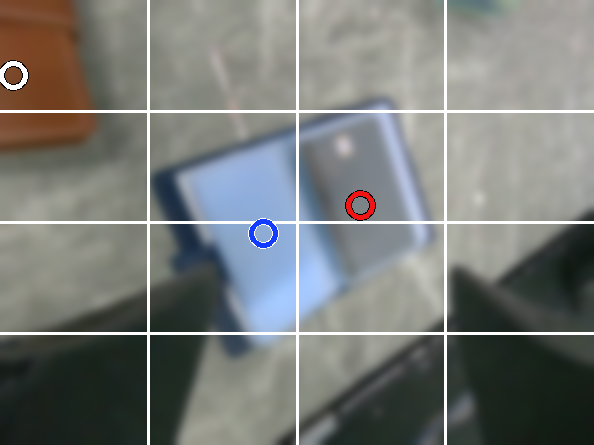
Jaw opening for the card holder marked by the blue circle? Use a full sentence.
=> The width of the card holder marked by the blue circle is 0.099 meters.
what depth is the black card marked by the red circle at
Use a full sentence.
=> The black card marked by the red circle has a depth from the camera of 0.239 meters.
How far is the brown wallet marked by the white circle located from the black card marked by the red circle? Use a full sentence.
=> The estimated distance from the black card marked by the red circle to the brown wallet marked by the white circle is 0.165 meters.
